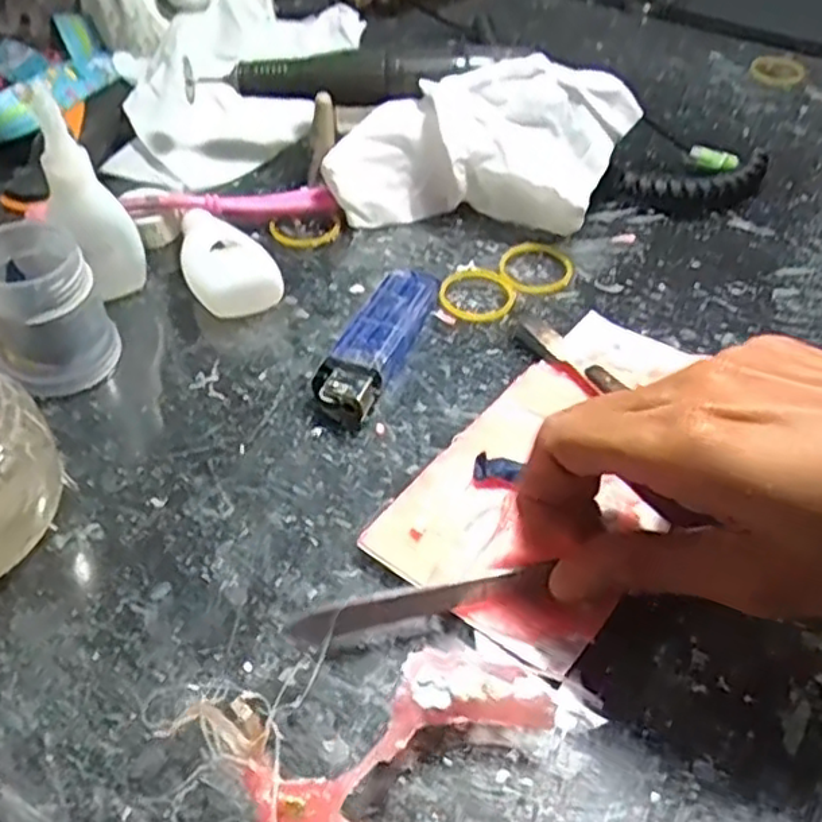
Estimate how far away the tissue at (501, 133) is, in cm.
37.2
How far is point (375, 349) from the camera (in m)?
0.31
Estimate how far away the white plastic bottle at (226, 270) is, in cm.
34.4
